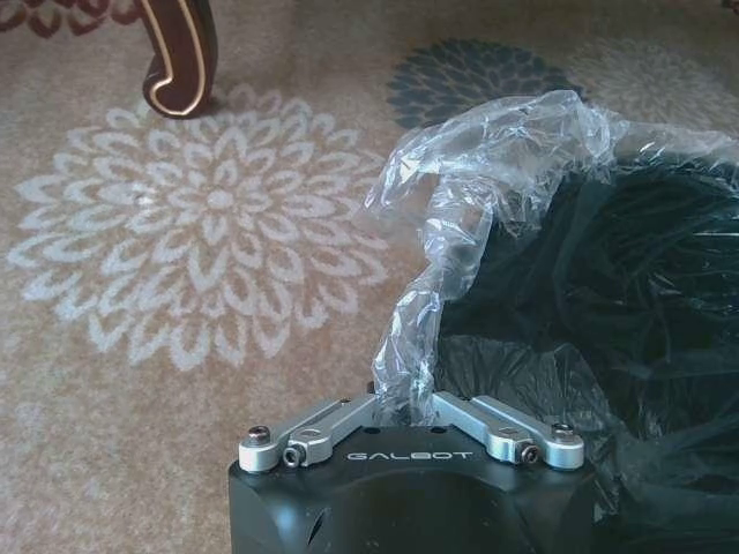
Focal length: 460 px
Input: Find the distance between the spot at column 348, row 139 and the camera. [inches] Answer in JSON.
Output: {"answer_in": 26}
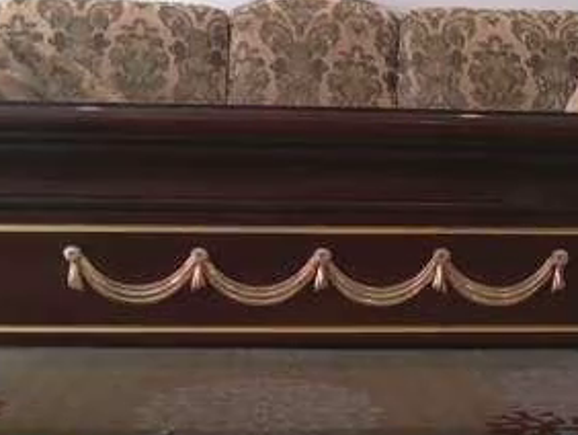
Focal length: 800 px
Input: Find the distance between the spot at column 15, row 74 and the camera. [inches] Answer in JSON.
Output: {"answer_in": 81}
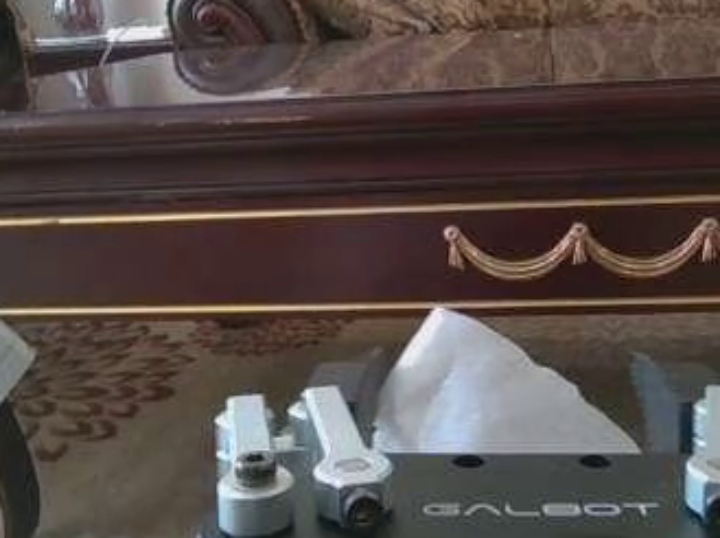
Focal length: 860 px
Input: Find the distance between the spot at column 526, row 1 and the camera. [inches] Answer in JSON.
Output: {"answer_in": 91}
